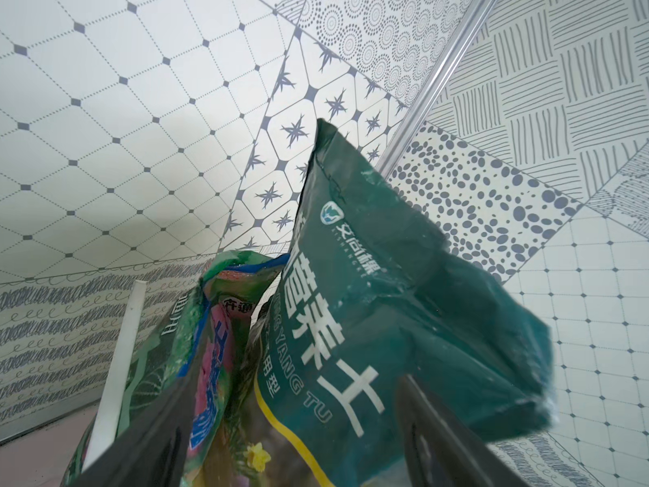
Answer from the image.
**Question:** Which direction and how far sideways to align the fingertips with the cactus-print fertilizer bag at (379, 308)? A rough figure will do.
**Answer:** Right: 0.04 m.

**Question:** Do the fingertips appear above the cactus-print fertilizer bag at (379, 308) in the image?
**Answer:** No.

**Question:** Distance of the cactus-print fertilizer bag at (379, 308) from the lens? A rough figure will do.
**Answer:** About 0.14 m.

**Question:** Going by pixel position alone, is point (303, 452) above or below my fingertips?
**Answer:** Below.

